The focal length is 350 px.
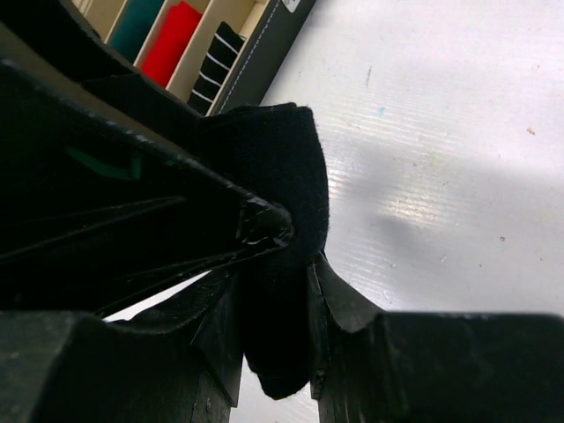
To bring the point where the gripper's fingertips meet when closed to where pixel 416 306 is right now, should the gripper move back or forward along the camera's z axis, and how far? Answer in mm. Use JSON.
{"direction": "forward", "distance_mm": 98}

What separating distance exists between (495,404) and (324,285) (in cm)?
6.9

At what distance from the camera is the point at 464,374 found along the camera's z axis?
0.031 m

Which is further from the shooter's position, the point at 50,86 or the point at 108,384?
the point at 50,86

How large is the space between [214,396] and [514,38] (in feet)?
0.964

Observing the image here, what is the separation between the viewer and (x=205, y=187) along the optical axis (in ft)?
0.304

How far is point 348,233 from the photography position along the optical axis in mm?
275

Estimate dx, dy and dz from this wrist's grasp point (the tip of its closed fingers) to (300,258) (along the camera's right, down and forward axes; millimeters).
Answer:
(9, -2, -33)

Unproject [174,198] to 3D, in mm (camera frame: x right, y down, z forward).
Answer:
(-30, -3, 90)

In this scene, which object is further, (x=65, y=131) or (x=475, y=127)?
(x=475, y=127)

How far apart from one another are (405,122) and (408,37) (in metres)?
0.072

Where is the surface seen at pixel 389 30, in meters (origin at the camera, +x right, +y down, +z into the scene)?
(0.083, -0.148, 0.284)

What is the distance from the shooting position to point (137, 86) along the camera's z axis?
126 millimetres

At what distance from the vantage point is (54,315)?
35 millimetres

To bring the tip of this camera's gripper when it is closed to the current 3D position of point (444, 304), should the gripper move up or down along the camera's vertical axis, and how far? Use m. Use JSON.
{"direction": "down", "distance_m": 0.048}

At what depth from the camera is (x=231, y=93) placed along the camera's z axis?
0.290 meters

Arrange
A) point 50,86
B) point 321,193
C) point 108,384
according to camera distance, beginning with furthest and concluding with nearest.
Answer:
point 321,193
point 50,86
point 108,384

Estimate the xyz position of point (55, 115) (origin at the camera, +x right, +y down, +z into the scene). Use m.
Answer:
(-0.047, -0.019, 0.069)

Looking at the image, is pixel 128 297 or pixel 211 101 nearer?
pixel 128 297

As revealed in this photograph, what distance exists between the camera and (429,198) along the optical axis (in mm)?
254

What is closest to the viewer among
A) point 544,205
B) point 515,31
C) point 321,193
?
point 321,193

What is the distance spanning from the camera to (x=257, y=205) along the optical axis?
101mm

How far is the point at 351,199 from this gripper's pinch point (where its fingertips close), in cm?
14.3

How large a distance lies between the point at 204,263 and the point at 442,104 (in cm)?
23.1

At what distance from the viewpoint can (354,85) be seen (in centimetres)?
29.1

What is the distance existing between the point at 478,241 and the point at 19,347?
10.12 inches
